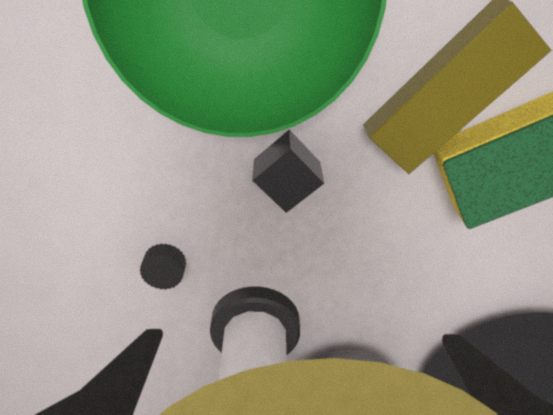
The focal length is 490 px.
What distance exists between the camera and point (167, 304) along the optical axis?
492 mm

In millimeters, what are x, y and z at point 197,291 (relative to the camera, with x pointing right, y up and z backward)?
(-78, -83, -483)

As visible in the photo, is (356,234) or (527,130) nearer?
(527,130)

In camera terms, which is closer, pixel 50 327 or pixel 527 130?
pixel 527 130

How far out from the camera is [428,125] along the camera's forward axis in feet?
1.20

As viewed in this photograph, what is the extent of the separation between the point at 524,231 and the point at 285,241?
21.9cm

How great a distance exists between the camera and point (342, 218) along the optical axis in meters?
0.44

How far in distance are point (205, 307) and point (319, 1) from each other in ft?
0.99

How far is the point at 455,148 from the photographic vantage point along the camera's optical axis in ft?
1.25

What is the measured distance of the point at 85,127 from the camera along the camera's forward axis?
15.62 inches

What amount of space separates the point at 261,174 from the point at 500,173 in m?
0.18

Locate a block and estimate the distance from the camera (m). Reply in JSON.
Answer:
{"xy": [287, 171], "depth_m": 0.374}

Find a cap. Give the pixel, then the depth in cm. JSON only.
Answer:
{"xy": [163, 267], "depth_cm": 44.5}

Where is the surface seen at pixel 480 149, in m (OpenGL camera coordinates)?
(0.151, 0.043, -0.365)

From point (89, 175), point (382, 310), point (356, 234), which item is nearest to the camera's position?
point (89, 175)

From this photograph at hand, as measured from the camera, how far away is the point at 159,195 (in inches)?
16.88

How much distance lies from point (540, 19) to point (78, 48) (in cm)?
33.8

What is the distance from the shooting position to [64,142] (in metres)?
0.40

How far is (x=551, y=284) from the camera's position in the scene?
481 mm

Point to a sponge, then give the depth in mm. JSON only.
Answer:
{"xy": [500, 163], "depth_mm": 371}

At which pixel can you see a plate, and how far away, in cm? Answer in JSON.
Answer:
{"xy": [510, 350], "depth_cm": 52.1}
